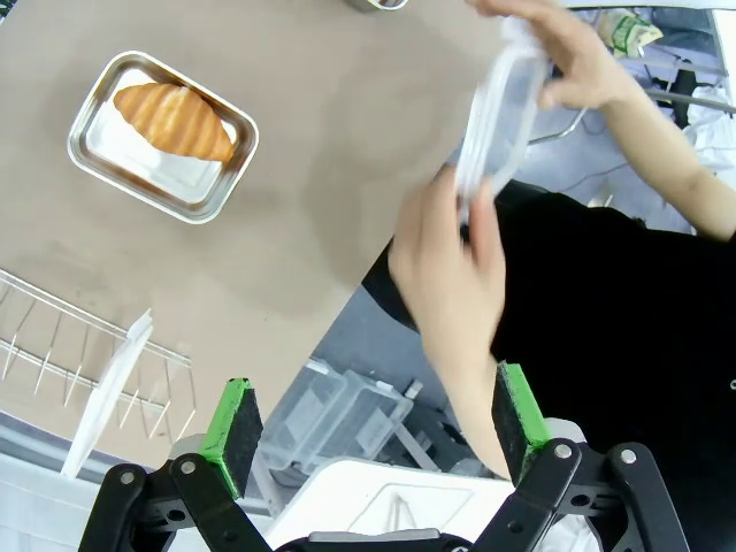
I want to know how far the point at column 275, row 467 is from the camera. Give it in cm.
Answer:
Roughly 174.8 cm from the viewpoint.
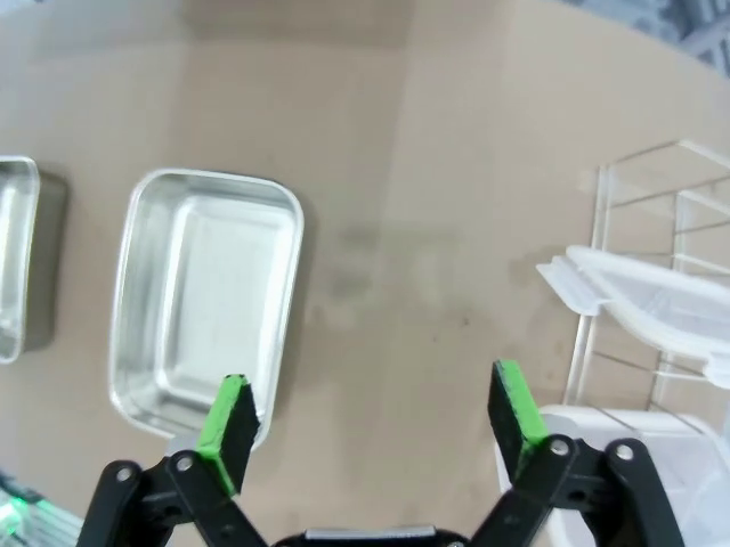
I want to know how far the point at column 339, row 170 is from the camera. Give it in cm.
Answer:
Roughly 30.4 cm from the viewpoint.
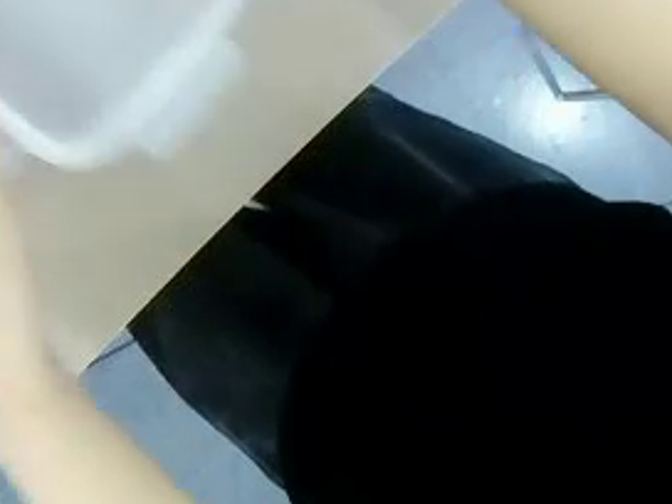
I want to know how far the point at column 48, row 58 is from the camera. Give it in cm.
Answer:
Roughly 49.3 cm from the viewpoint.
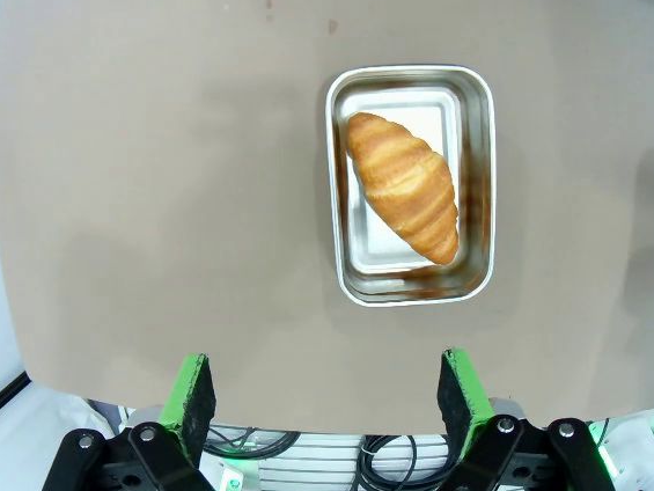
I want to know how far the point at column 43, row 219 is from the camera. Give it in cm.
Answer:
Roughly 37.2 cm from the viewpoint.
